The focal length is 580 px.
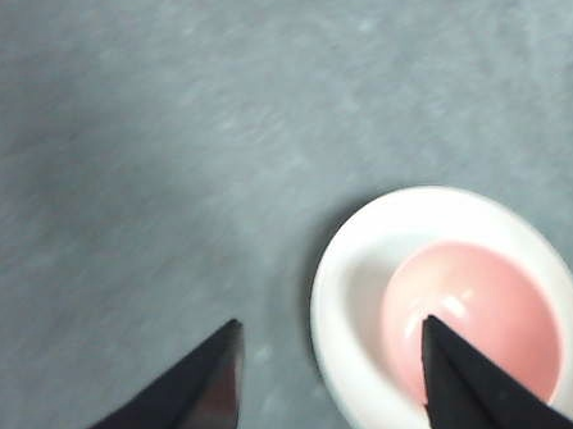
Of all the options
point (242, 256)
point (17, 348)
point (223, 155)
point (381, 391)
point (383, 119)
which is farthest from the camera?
point (383, 119)

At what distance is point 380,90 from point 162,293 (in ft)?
0.805

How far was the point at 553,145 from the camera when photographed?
499mm

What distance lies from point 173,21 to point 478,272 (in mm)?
306

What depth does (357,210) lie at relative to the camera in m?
0.433

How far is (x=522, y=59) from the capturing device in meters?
0.535

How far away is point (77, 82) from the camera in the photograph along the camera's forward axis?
17.05 inches

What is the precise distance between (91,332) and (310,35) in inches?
11.57

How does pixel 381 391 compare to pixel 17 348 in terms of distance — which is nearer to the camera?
pixel 17 348

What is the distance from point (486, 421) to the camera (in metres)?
0.082

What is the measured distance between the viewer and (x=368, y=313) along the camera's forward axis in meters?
0.399

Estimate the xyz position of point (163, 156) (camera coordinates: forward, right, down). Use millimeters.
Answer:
(421, -87, -41)

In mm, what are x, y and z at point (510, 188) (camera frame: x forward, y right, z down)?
(470, 186, -21)

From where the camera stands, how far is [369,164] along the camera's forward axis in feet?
1.485

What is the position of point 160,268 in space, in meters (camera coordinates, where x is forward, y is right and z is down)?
(0.388, -0.081, 0.035)

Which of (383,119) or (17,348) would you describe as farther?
(383,119)

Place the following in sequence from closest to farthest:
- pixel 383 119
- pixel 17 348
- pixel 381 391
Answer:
pixel 17 348, pixel 381 391, pixel 383 119

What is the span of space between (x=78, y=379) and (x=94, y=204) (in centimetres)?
11.2

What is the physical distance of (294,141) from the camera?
0.448 m

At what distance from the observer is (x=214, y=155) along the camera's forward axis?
0.430m

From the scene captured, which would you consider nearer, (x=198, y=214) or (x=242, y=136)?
(x=198, y=214)

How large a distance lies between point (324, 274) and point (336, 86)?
0.174 meters

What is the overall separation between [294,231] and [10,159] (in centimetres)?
19.3
